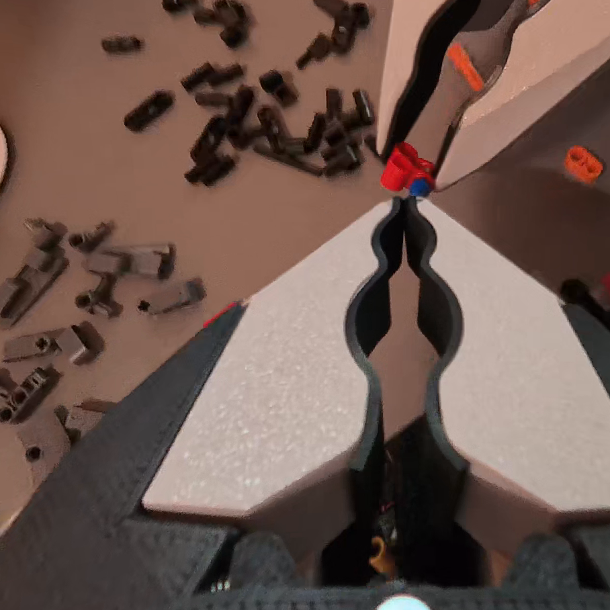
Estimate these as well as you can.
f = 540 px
Question: Camera distance of pixel <506, 175>?
[a] 319 millimetres [b] 208 millimetres
Answer: b

Question: Camera-to-pixel <236, 13> range?
[a] 241 millimetres [b] 375 millimetres [c] 581 millimetres
Answer: a

Question: Under 500 millimetres from the camera, pixel <472, 191>?
[a] No [b] Yes
Answer: b

Question: Identify whichever of pixel <329, 271> and pixel <41, 389> lies farther from the camera.
[a] pixel <329, 271> [b] pixel <41, 389>
Answer: b

